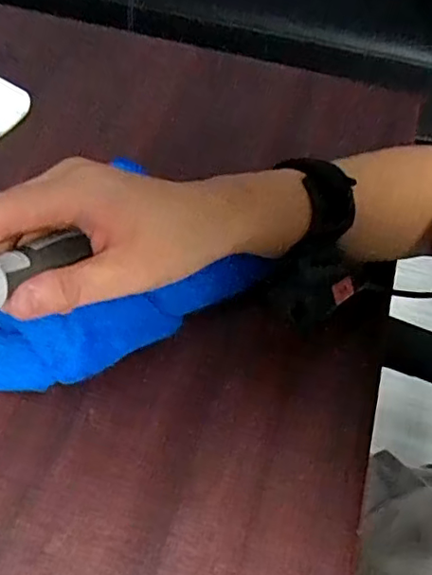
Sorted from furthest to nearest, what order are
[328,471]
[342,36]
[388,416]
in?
1. [342,36]
2. [388,416]
3. [328,471]

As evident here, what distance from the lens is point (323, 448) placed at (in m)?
0.379

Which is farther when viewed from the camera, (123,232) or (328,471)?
(328,471)

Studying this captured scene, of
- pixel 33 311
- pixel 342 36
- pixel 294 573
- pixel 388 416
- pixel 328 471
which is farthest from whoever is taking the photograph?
pixel 342 36

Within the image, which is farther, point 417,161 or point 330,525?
point 417,161

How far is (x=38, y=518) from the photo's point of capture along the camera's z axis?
337 mm

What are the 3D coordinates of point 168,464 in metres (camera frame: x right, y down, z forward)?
(-0.030, 0.110, 0.361)

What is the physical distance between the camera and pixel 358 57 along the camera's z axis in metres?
1.406

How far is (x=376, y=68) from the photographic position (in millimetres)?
1366

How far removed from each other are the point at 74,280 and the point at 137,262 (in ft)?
0.098

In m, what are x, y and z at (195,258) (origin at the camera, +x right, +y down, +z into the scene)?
(-0.010, -0.014, 0.287)

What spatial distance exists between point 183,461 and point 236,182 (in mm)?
174

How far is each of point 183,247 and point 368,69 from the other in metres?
1.234

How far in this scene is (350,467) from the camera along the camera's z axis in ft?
1.234

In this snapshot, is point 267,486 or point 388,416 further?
point 388,416

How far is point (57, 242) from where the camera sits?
10.50 inches

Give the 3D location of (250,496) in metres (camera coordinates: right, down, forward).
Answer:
(0.021, 0.126, 0.354)

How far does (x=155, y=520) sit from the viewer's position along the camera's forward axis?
0.340 m

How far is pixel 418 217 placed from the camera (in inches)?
15.79

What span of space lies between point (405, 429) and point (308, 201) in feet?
3.231

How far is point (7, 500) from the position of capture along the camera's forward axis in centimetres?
34.1

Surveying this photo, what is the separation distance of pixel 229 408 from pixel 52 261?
0.172 meters

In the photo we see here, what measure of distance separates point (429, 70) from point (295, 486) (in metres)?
1.277
